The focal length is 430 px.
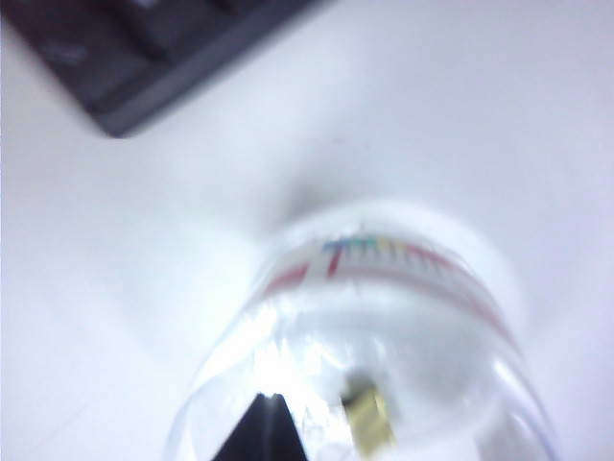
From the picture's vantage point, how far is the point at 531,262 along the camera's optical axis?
14.2 centimetres

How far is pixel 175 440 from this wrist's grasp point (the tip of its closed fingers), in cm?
12.8

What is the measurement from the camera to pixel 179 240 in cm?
16.1

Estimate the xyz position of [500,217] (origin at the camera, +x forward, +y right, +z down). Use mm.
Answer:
(138, 58, -4)

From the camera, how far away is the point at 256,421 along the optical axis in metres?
0.085

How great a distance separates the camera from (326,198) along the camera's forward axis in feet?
0.476

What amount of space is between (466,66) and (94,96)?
105mm

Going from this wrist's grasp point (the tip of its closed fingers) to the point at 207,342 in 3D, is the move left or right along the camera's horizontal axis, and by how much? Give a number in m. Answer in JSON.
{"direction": "left", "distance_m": 0.034}

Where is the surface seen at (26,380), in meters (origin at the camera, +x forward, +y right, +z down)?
(0.203, -0.134, 0.069)

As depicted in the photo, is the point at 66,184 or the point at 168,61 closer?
the point at 168,61

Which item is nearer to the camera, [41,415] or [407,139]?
[407,139]

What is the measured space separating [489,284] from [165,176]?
0.117 metres

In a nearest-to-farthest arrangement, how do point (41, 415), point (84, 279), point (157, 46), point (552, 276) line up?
point (157, 46)
point (552, 276)
point (84, 279)
point (41, 415)

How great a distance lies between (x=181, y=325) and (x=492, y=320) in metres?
0.118

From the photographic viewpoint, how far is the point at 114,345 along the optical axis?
0.608 ft

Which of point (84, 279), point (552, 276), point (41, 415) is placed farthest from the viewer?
point (41, 415)

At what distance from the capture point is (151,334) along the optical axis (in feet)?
0.590

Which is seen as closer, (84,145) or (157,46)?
(157,46)

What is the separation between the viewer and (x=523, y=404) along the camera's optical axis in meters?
0.159

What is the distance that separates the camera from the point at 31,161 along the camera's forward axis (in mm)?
159

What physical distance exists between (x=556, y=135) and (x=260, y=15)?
0.089 metres

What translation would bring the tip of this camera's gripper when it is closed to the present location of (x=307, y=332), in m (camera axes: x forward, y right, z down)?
(0.033, 0.007, -0.008)

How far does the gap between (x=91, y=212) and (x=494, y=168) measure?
141mm

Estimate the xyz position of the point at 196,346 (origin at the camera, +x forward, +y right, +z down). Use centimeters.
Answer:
(17.8, -4.9, 4.7)

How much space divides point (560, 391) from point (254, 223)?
126mm

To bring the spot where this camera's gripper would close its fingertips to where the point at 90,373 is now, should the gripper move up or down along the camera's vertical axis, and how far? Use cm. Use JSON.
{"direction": "down", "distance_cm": 2.5}

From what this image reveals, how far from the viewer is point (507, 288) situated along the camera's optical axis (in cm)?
14.7
